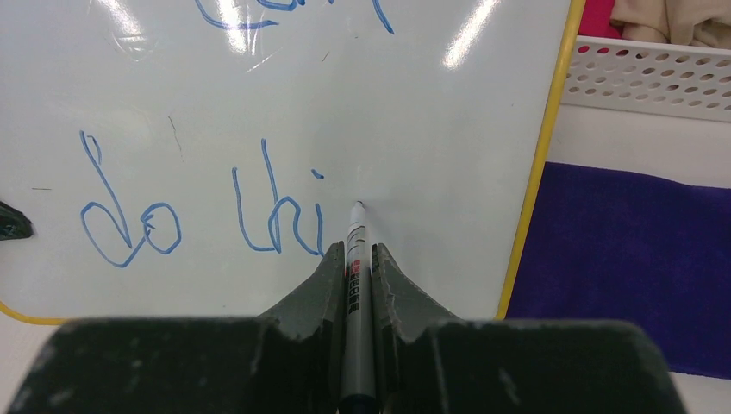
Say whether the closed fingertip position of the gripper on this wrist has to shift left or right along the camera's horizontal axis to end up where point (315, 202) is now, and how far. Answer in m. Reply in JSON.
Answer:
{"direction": "left", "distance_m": 0.026}

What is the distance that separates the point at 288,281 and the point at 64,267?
0.493 ft

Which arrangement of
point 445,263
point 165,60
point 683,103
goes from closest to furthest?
point 165,60 → point 445,263 → point 683,103

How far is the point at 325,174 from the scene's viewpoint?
0.209 m

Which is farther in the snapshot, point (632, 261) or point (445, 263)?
point (632, 261)

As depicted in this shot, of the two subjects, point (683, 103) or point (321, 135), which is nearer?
point (321, 135)

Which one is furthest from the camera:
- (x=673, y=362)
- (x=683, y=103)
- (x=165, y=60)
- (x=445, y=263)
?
(x=683, y=103)

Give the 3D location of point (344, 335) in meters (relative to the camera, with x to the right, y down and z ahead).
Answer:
(-0.005, 0.032, 0.095)

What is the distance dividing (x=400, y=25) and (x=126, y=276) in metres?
0.231

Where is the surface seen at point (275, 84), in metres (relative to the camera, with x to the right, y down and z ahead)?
(-0.044, -0.062, 0.186)

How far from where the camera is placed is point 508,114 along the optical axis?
0.190 meters

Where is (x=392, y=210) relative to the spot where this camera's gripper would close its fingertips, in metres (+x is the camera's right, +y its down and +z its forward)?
(0.018, -0.015, 0.069)

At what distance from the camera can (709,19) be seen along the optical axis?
27.6 cm

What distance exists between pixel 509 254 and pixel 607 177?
0.148 metres

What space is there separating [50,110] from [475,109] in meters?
0.223

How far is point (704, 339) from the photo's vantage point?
0.261m

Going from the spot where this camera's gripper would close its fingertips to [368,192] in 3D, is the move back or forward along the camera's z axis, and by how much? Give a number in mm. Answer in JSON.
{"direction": "forward", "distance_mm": 64}

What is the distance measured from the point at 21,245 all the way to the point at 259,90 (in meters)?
0.195

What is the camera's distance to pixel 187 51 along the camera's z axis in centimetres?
18.0

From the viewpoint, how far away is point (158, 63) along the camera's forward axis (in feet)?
0.599

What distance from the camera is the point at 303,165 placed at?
8.12 inches

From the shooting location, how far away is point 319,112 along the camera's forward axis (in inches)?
7.57

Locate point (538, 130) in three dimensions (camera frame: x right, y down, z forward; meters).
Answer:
(0.091, -0.040, 0.194)

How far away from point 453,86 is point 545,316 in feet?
0.635

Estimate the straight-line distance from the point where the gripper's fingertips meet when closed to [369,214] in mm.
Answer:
71

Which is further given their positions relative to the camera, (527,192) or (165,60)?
(527,192)

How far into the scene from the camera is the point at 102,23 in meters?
0.174
